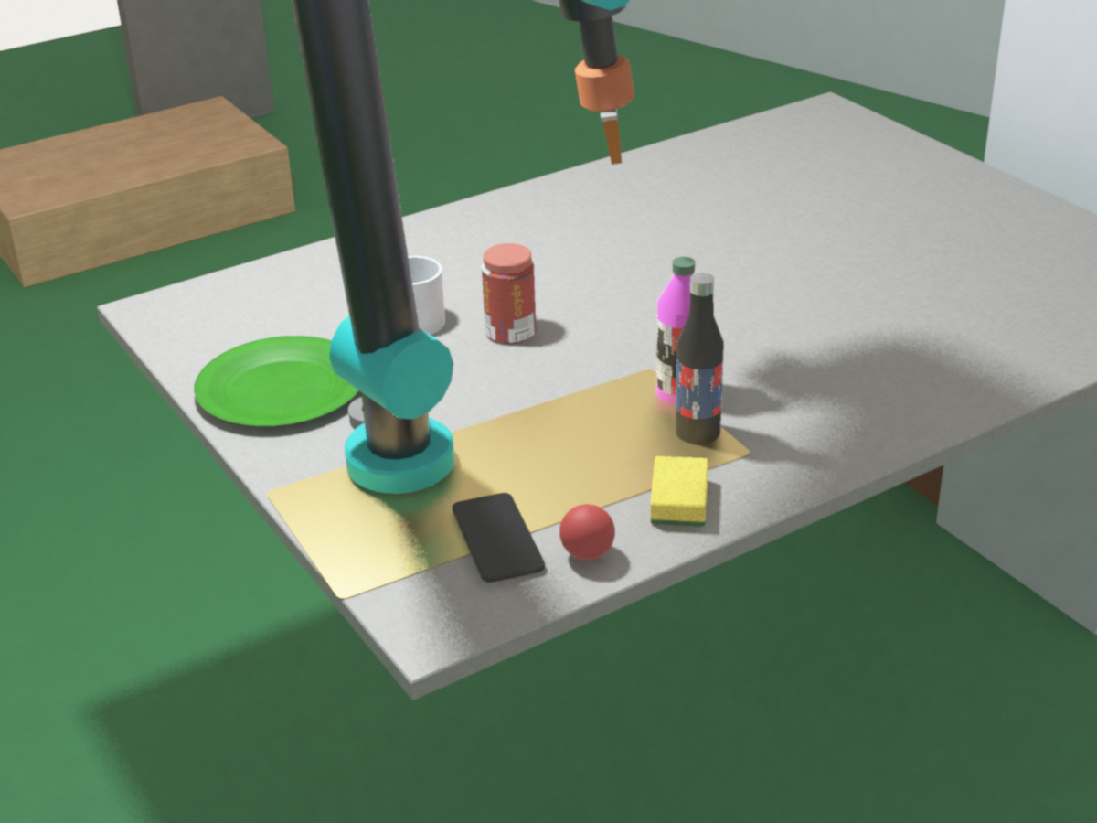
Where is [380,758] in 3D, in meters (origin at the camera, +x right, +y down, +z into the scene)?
(-0.303, 0.626, 2.882)

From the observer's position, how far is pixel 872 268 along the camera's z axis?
2.500 meters

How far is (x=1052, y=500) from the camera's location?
3.089 metres

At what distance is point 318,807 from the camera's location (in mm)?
2787

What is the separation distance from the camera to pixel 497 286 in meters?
2.280

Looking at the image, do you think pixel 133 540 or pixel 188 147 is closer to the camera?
pixel 133 540

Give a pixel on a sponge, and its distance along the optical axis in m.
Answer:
(679,491), 1.960 m

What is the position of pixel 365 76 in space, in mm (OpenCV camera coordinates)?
(-200, -366, 1743)

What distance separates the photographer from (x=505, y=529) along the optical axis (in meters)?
1.944

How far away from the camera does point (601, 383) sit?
223.7 cm

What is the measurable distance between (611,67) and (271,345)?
2.172 ft

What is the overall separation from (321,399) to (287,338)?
0.539 feet

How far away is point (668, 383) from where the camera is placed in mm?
2170

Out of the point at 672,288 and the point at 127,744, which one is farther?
the point at 127,744

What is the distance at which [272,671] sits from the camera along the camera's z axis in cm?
308.4

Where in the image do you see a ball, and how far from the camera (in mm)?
(587, 531), 1864 mm

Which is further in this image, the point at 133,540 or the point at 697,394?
the point at 133,540

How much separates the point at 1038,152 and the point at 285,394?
1.448 metres

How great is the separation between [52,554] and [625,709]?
1.306 metres
